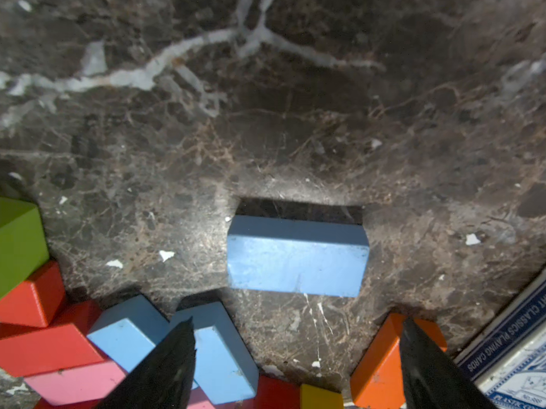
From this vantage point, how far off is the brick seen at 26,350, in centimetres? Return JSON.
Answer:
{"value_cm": 13.8}
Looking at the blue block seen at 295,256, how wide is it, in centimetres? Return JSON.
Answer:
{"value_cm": 3.1}
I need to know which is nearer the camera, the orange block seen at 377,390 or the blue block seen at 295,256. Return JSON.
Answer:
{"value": "blue block"}
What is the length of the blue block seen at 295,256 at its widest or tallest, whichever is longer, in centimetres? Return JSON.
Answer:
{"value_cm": 6.0}
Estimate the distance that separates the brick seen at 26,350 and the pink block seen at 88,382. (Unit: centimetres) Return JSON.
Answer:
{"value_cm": 3.6}
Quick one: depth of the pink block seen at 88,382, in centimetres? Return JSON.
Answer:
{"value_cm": 15.0}
